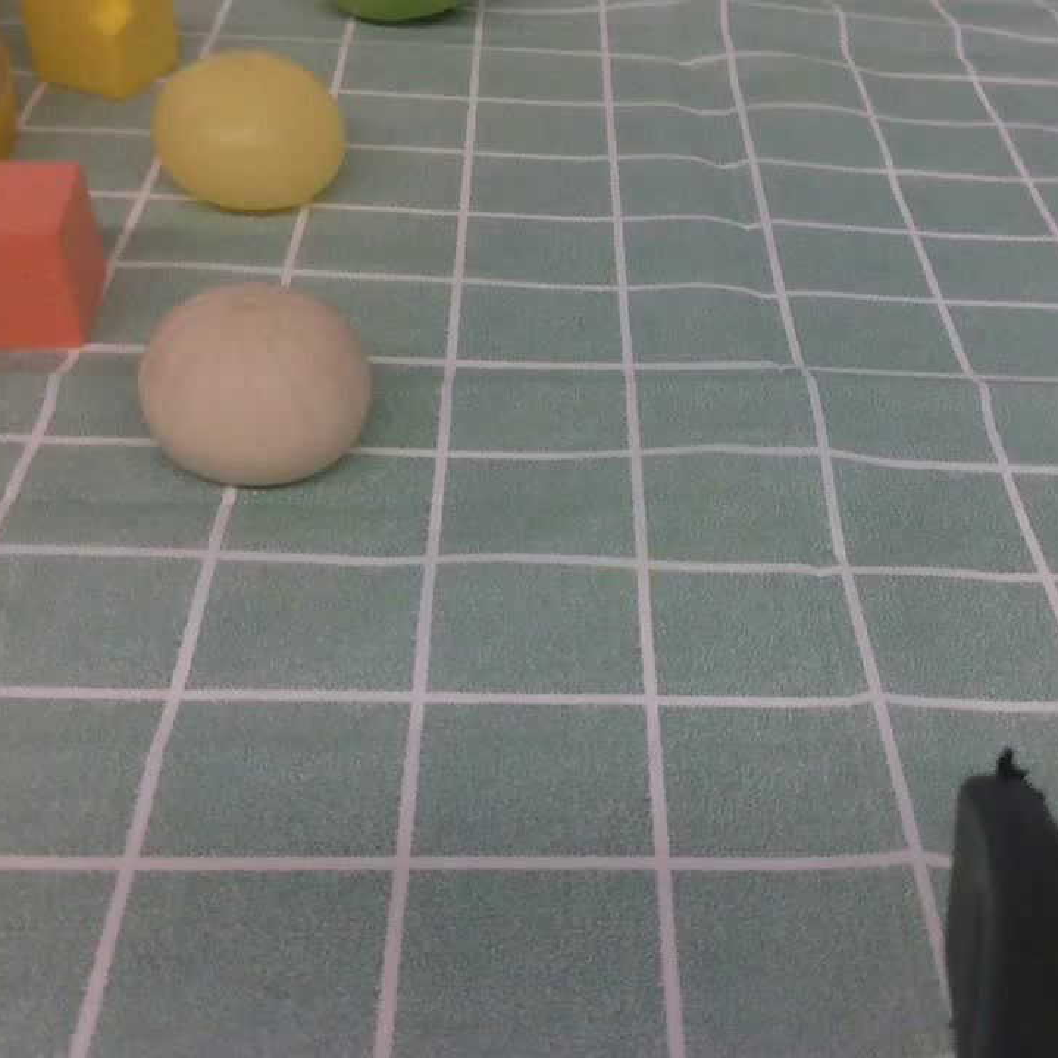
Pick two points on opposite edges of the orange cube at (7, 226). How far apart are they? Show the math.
Physical size: about 4.8 cm
Endpoints: (7, 160), (7, 347)
Size in pixels = 347 - 160 = 187 px
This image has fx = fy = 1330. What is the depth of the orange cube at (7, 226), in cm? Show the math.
Distance = focal length * physical size / size in pixels = 1330 * 4.8 / 187 = 34.1 cm
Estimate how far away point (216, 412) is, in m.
0.300
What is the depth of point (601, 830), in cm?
25.1
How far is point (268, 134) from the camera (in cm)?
39.3
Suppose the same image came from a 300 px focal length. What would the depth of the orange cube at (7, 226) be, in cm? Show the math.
Distance = focal length * physical size / size in pixels = 300 * 4.8 / 187 = 7.7 cm
